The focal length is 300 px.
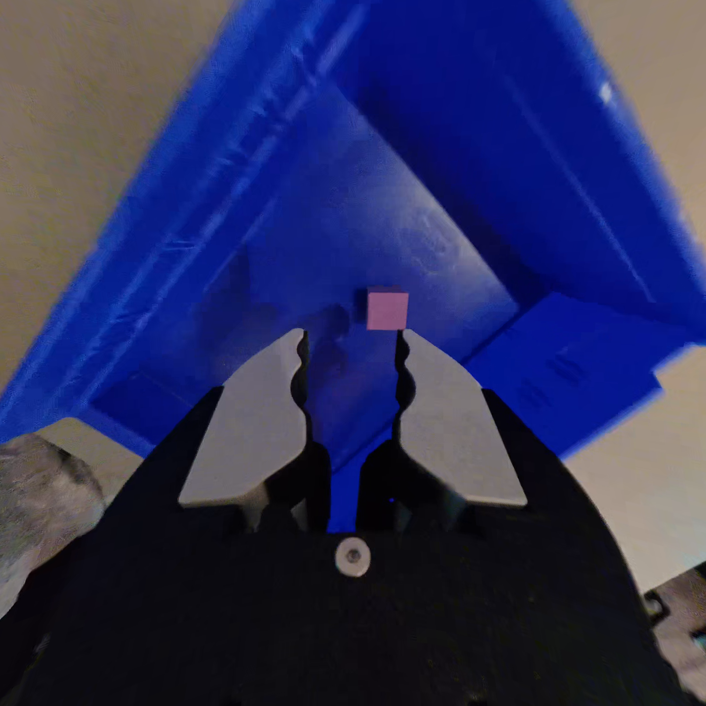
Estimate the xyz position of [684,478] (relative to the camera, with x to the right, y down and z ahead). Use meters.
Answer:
(0.318, 0.120, 0.284)

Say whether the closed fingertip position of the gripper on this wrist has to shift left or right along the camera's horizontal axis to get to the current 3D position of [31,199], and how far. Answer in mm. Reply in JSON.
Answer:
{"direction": "left", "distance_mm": 207}

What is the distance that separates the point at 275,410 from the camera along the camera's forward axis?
0.084 metres

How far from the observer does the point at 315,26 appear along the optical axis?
10.9cm

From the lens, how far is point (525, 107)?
11.1cm

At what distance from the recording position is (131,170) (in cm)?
18.6

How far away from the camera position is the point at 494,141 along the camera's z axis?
13.7 centimetres

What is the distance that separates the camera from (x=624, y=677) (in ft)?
0.127

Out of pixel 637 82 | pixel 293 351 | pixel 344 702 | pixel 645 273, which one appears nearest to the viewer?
pixel 344 702

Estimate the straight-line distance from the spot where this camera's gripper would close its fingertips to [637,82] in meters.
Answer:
0.223

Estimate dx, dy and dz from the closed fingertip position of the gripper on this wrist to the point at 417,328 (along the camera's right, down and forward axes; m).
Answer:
(0.050, -0.010, 0.081)

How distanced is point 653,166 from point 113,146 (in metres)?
0.268

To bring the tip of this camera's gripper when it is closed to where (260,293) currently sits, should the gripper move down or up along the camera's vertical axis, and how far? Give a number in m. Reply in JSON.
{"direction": "up", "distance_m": 0.034}

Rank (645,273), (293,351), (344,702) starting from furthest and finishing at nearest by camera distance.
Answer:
1. (645,273)
2. (293,351)
3. (344,702)

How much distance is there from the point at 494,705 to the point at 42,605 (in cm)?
64.5

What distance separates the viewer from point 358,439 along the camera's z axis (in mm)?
262

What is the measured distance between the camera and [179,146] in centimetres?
9.9

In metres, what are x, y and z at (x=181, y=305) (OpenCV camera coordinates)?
(-0.116, -0.032, 0.201)

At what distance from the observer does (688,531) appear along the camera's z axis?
31.0cm

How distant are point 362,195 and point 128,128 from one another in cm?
14.5

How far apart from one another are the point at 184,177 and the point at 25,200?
170mm

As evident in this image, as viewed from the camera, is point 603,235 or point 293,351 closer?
point 293,351

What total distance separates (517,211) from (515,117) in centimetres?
6.0

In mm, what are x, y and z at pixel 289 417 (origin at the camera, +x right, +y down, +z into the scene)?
(-17, 18, 82)

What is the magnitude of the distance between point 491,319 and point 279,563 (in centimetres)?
21.7

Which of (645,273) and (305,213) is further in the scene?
(305,213)

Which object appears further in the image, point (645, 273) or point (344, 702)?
point (645, 273)
